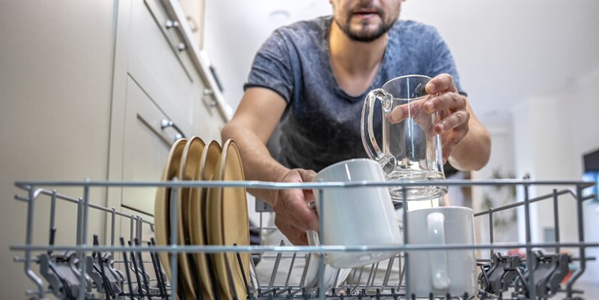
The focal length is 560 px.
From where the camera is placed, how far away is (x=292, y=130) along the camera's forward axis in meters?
1.28

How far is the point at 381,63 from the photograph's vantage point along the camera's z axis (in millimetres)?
1201

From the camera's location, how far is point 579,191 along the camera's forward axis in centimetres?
38

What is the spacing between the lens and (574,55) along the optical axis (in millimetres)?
4992

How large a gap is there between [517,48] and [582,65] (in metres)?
0.97

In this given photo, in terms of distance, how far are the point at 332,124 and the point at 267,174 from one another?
0.47 metres

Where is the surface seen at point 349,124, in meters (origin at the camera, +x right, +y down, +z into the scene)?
(0.10, -0.05, 1.17)

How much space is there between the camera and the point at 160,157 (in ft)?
4.35

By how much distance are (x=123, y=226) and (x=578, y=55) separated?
4978mm

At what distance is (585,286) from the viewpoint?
16.7 ft

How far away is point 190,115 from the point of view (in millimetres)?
1729

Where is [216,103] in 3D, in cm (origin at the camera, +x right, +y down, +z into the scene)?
(-34, -19, 231)

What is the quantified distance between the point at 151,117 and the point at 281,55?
0.30 meters

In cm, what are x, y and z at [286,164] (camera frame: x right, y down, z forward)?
(-3, 4, 138)

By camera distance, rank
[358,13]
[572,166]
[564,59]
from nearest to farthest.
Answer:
1. [358,13]
2. [564,59]
3. [572,166]

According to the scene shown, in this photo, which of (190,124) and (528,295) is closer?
(528,295)

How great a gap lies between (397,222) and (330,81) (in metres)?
0.78

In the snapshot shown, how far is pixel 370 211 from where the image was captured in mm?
416

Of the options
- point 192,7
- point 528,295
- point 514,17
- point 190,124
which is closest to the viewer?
point 528,295

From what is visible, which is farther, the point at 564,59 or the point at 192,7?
the point at 564,59

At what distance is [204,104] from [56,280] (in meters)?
1.66

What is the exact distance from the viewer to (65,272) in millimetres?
411

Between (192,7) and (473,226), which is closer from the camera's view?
(473,226)
